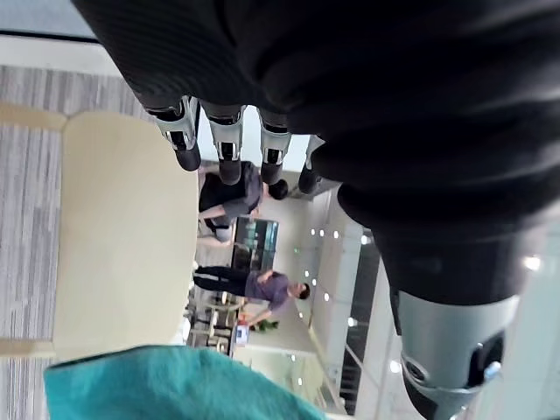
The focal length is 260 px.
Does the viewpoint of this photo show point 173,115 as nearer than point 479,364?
No

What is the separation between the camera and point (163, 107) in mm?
107

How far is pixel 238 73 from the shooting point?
0.253 feet

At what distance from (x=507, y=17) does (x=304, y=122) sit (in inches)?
1.54

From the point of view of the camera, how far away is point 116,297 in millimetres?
397

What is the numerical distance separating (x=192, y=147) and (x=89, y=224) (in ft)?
1.06

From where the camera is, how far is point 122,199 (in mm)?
392

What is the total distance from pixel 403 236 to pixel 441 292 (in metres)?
0.03

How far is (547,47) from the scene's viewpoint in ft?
0.13

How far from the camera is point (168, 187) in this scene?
0.42 metres

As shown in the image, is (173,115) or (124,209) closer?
(173,115)

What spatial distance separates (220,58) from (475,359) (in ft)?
0.39

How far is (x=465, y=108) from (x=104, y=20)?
0.08 meters

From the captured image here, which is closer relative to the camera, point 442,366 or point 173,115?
point 442,366

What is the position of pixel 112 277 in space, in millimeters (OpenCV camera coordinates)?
(-263, 90, 396)

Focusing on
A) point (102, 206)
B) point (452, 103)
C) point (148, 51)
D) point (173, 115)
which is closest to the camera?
point (452, 103)

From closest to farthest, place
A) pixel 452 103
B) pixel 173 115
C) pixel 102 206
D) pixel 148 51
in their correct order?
pixel 452 103, pixel 148 51, pixel 173 115, pixel 102 206

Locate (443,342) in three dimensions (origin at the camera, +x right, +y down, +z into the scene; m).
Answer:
(0.051, 0.041, 0.086)

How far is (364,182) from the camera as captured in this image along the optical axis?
0.06 m

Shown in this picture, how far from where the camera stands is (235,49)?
0.06 meters

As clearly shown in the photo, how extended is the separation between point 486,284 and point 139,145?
1.422 ft

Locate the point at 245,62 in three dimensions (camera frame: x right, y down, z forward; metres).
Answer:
(-0.010, -0.037, 0.062)

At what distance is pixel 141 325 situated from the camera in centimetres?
41.0
